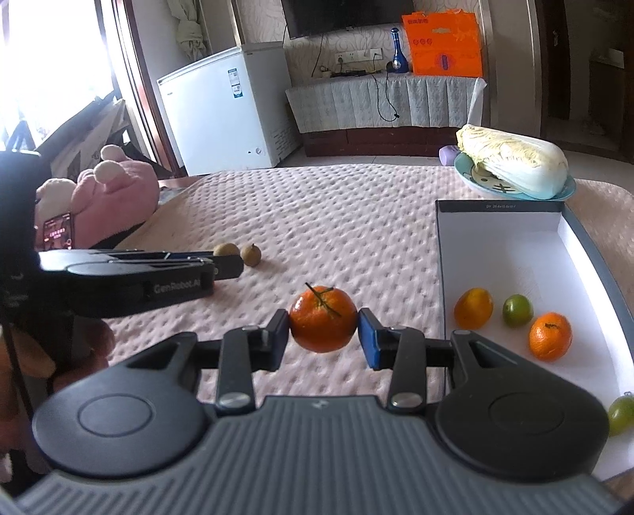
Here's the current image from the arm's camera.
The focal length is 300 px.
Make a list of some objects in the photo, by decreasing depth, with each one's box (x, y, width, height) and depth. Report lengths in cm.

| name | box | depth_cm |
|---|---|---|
| white chest freezer | [158, 42, 142, 133] | 170.4 |
| blue glass bottle | [390, 27, 19, 46] | 158.1 |
| orange paper bag | [402, 9, 81, 68] | 119.6 |
| pink plush toy | [35, 145, 124, 103] | 45.5 |
| blue plate | [454, 154, 122, 47] | 41.6 |
| small brown fruit | [241, 244, 21, 23] | 34.7 |
| small brown fruit | [213, 243, 27, 13] | 23.9 |
| green citrus fruit | [502, 294, 31, 34] | 19.7 |

